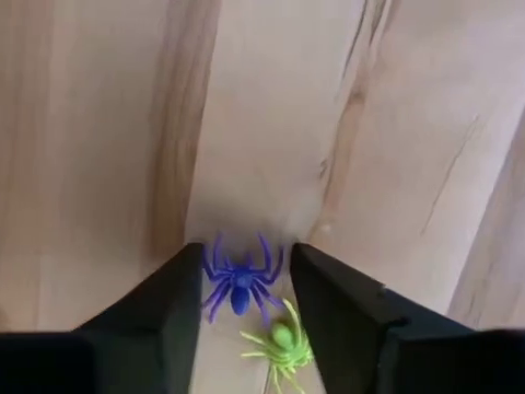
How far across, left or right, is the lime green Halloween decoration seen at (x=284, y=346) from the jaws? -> Best guess: 10 mm to the right.
